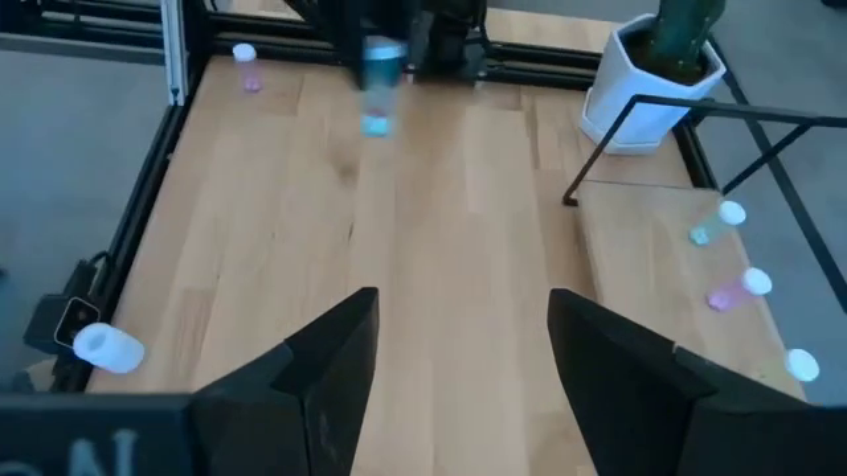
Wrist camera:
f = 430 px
How far does the hand have to reach forward to get level with the pink bottle at pixel [751, 284] (cm)? Number only.
27.9

How far should I advance the hand so its fingertips are level with the white cap at pixel [801, 364] (cm)? Number only.
22.1

left/right + up/down from the tool axis to the white cap at pixel [801, 364]
Use cm. Number only. Count right and down as positive.
+33.1, +19.0

Looking at this frame, should the TCP go left to align with the pink bottle at pixel [751, 284]? (yes/no)
no

